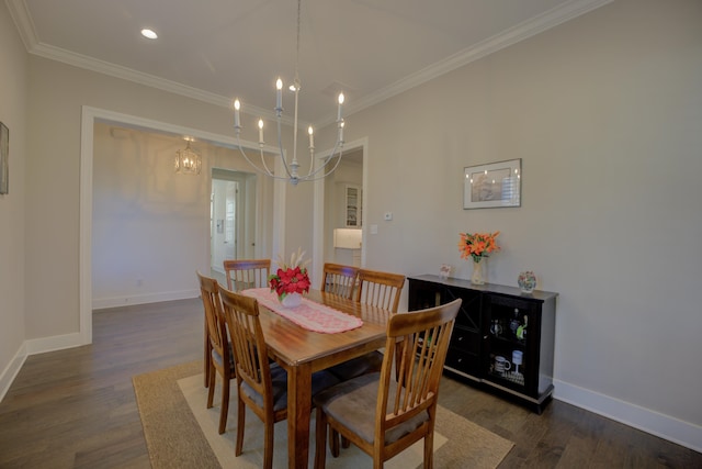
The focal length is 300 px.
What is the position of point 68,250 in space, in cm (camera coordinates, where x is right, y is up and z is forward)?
(-281, -16, 297)

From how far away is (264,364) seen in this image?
4.40 feet

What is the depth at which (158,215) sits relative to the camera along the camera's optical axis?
484cm

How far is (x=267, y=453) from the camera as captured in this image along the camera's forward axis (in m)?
1.41

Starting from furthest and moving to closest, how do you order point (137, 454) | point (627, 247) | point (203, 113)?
point (203, 113) > point (627, 247) > point (137, 454)

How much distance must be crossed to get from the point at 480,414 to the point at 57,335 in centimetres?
388

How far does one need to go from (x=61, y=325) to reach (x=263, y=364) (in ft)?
9.75

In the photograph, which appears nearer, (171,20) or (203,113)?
(171,20)

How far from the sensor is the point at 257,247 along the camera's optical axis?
616 centimetres

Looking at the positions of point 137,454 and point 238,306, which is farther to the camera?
point 137,454

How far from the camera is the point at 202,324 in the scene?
374cm

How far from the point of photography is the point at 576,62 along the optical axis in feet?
7.16

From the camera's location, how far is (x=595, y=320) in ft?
6.87

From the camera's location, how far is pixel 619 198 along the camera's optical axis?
6.56 feet

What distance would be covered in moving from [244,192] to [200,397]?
5056 mm

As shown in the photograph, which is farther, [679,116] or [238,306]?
[679,116]

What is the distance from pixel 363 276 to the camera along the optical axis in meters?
2.34

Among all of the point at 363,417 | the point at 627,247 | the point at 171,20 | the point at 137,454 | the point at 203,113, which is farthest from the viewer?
the point at 203,113

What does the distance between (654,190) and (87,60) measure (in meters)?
4.87

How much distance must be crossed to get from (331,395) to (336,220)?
5.23 m

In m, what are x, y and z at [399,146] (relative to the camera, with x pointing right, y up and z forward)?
(0.56, 1.01, 3.43)

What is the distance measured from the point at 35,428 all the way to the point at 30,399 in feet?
1.47

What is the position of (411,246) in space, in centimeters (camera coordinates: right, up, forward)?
(67, -13, 329)
